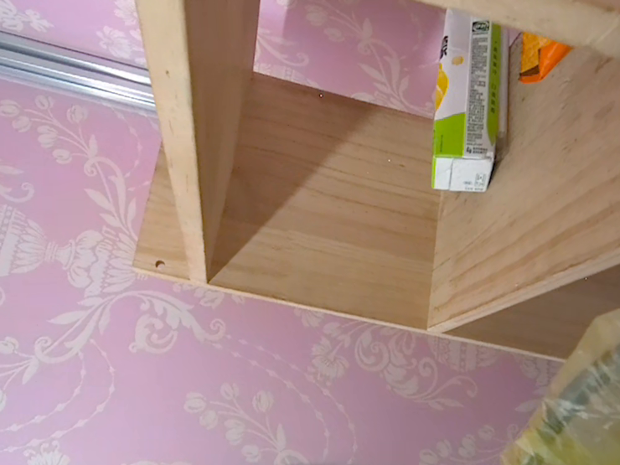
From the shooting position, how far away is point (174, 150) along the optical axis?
0.257 m

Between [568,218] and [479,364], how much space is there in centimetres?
41.6

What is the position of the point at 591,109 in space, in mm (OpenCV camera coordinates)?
(158, -63, 319)

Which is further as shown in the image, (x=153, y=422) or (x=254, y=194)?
(x=153, y=422)

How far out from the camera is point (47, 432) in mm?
592

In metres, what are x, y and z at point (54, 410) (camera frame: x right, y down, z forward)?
(-0.275, 0.180, 0.600)

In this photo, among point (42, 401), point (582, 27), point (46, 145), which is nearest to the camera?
point (582, 27)

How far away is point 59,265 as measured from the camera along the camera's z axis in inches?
25.57

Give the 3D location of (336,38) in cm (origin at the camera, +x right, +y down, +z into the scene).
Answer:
(2.9, -18.6, 60.7)

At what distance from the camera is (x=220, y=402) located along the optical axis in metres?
0.631

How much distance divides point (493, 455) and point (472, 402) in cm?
6.4

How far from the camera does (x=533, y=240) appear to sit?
35.2 centimetres

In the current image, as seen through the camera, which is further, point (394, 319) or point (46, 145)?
point (46, 145)

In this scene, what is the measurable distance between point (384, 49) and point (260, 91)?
14.7cm

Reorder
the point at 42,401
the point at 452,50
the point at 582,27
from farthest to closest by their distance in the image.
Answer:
the point at 42,401, the point at 452,50, the point at 582,27

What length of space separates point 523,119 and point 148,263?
318 mm

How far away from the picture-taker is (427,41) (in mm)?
588

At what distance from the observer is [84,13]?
642mm

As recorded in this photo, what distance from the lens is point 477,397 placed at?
67.9cm

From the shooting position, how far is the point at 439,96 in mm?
437

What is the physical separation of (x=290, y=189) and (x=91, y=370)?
299 millimetres

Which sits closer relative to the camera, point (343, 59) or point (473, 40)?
point (473, 40)

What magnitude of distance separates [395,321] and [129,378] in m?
0.311
